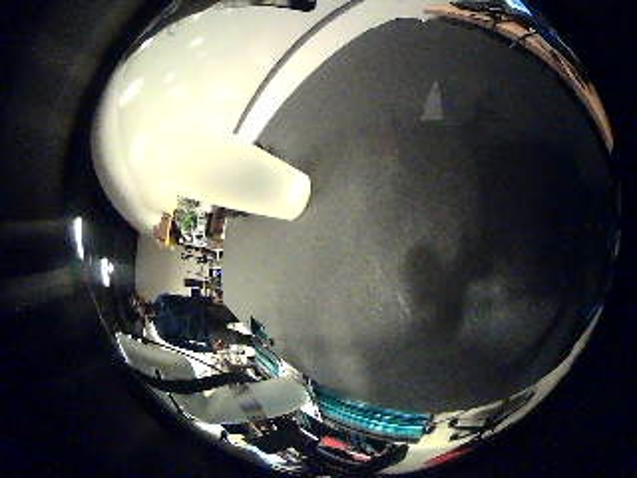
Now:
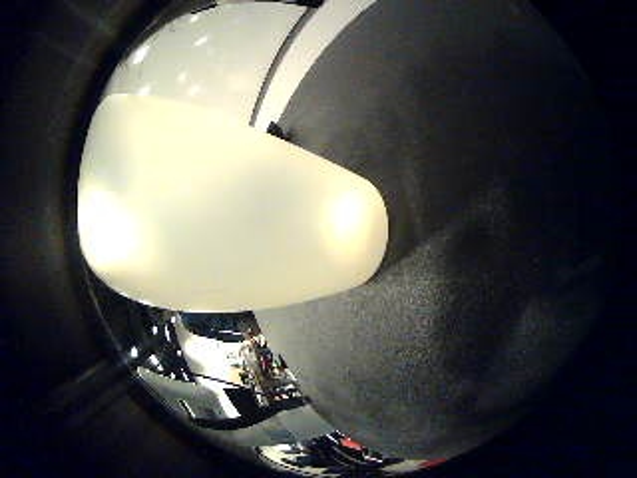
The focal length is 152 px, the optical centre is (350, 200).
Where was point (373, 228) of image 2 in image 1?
[302, 188]
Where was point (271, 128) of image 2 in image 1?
[255, 145]
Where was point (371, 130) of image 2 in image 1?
[311, 153]
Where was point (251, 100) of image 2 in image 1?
[236, 116]
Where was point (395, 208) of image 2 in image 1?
[313, 184]
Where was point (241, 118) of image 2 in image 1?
[224, 130]
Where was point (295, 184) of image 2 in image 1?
[277, 168]
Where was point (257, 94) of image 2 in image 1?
[242, 112]
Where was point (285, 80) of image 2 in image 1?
[267, 103]
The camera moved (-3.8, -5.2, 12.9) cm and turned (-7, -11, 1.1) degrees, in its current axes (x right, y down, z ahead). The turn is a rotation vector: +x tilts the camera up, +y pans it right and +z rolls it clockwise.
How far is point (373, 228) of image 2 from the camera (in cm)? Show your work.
Match in image 1: (302, 188)
Lens distortion: small
Without the rotation = (302, 188) rotated by (7, 11, -1.1) degrees = (332, 171)
Disparity in y = 171 − 228 = -57 px
Pixels from centre = 171 − 200 = -29 px
Depth = (focal length × move down − pixels from centre × move ahead) / disparity = (152 × (-5.2) − (-29) × 12.9) / (-57) = (-790.4 − (-374.1)) / (-57) = -416.3 / (-57) = 7.3 cm
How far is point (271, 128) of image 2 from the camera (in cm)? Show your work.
Match in image 1: (255, 145)
Lens distortion: too large to triangulate
Estimated depth ≈ 32.1 cm
